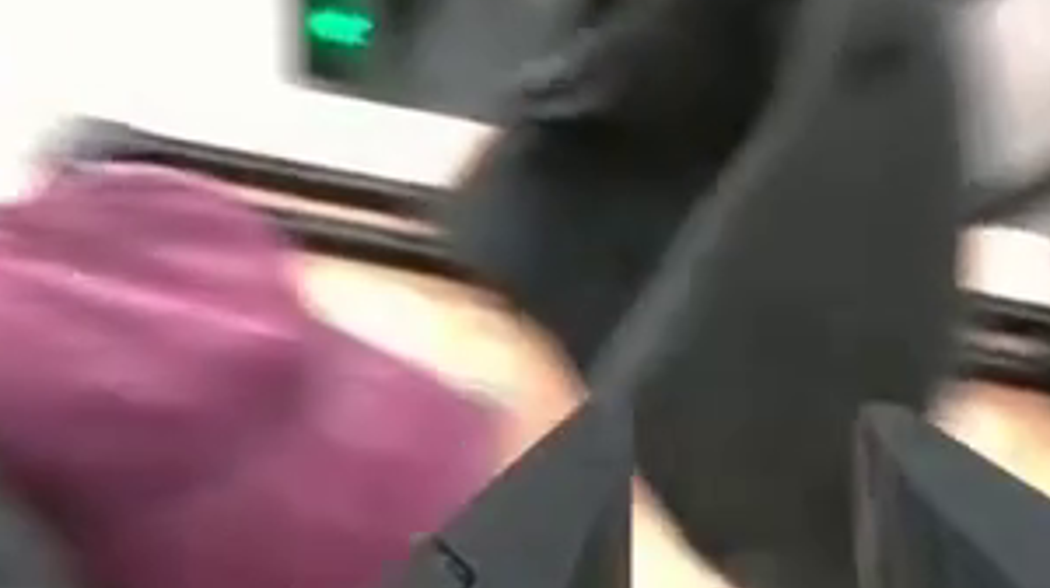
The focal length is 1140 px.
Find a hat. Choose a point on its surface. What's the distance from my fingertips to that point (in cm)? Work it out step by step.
Where the fingertips would meet: at (745, 474), depth ≈ 11.0 cm
Hat: at (239, 456), depth ≈ 39.3 cm
Ahead = object depth - fingertip depth = 39.3 - 11.0 = 28.3 cm
Right of the fingertips ≈ -14.9 cm
Down from the fingertips ≈ 4.4 cm
Distance = √(ahead² + right² + down²) = √(28.3² + (-14.9)² + 4.4²) = 32.3 cm
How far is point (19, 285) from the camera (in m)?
0.394
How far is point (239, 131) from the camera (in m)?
0.869
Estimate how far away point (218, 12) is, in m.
2.548
